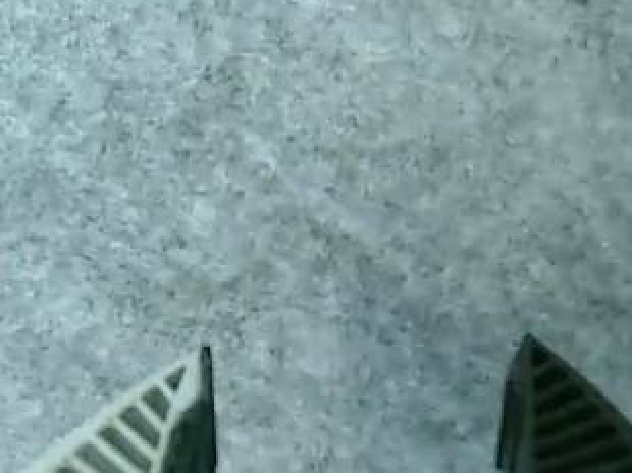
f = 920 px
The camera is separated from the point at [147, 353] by 7 inches.
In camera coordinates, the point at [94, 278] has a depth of 7 inches.
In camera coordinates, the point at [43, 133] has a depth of 7 inches.
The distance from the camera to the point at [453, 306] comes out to 7 inches.
